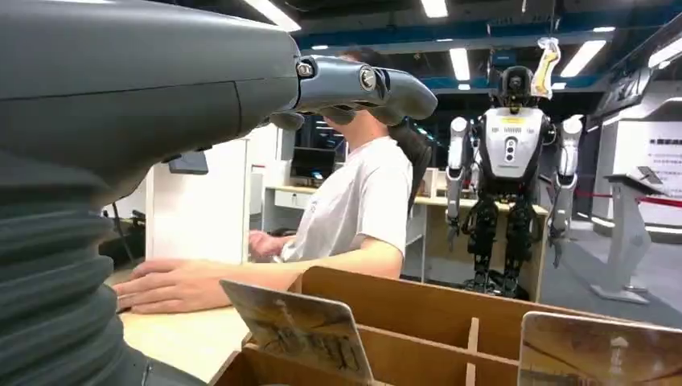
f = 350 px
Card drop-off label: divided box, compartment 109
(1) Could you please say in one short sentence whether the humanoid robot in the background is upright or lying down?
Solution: The humanoid robot is upright.
(2) Let me know the depth of the spot at 529,168. Measure in meters.
Solution: 1.71
(3) Could you check if the card located at 300,324 is closer to the camera than 0.2 meters?
Solution: yes
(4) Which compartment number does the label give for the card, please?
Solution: Compartment 109
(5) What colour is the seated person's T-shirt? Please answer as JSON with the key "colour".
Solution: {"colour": "white"}
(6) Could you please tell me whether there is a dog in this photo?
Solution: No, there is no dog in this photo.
